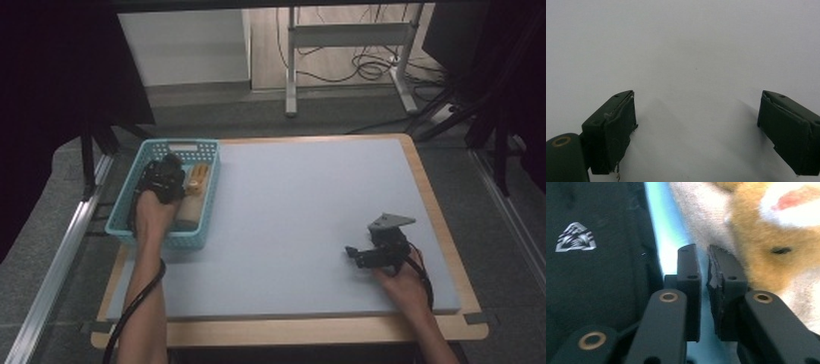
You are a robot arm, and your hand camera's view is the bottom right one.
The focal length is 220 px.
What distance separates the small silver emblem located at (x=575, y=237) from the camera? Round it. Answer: 9 cm.
